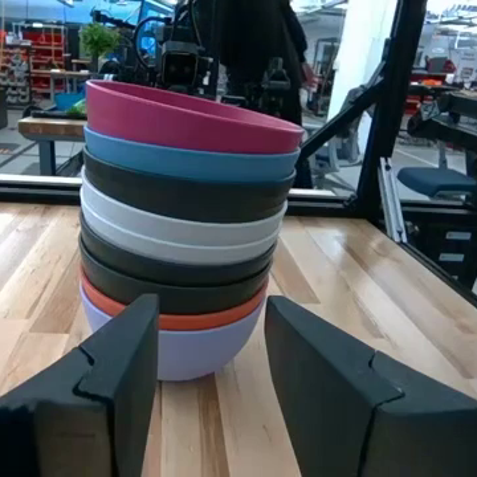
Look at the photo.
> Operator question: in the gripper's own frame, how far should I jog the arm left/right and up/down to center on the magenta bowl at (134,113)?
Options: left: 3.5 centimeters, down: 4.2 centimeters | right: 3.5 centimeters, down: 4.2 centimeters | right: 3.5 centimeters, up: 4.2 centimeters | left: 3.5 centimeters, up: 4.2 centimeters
left: 3.5 centimeters, up: 4.2 centimeters
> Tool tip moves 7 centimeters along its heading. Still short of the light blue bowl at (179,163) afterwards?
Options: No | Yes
Yes
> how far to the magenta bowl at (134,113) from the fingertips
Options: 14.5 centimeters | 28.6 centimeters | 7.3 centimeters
14.5 centimeters
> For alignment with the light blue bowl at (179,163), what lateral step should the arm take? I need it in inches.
left: 0.4 inches
